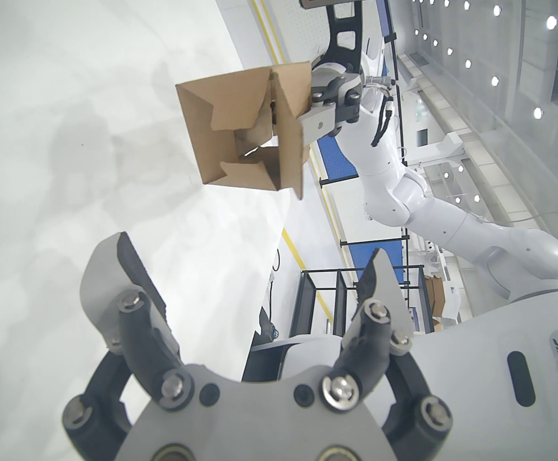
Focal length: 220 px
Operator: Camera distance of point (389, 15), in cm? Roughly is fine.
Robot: 205 centimeters
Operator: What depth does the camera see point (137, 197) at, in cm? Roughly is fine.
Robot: 24 centimeters
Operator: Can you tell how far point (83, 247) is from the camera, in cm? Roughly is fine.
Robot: 18 centimeters
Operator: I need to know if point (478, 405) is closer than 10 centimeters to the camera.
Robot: no
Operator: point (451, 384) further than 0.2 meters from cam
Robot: yes
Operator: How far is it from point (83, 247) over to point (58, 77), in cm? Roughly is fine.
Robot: 16 centimeters
